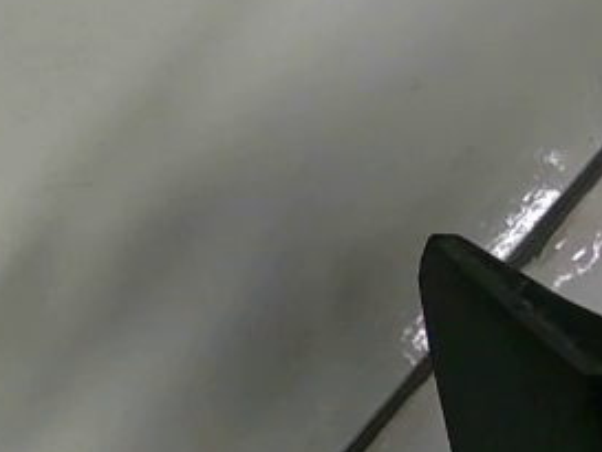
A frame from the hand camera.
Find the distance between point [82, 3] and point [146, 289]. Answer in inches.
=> 3.5in
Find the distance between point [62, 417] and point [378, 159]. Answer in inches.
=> 4.8in
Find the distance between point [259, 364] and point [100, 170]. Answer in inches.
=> 2.9in
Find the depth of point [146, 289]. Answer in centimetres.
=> 25.4cm
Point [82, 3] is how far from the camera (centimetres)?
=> 25.3cm
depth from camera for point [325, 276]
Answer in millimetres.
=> 270mm
